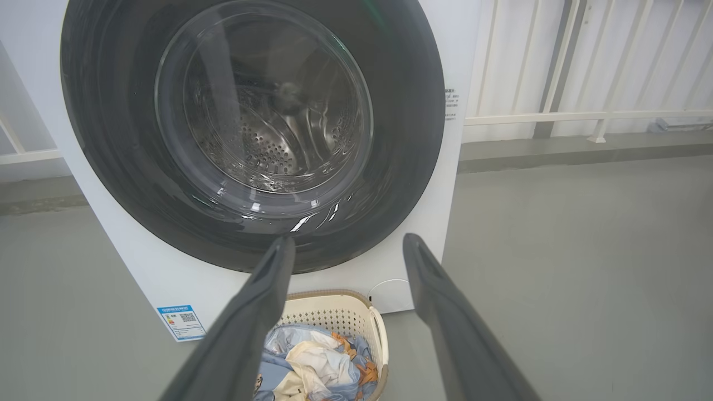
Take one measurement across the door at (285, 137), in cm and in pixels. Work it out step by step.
Physical size: about 45.9 cm
Endpoints: (77, 137), (441, 137)
Size in pixels = 441 - 77 = 364 px
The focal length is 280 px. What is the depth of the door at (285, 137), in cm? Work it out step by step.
Distance = focal length * physical size / size in pixels = 280 * 45.9 / 364 = 35.3 cm
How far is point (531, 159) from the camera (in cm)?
131.6
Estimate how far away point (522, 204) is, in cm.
103.6
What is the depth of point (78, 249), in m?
0.87
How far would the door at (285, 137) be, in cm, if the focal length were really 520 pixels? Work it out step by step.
Distance = focal length * physical size / size in pixels = 520 * 45.9 / 364 = 65.6 cm
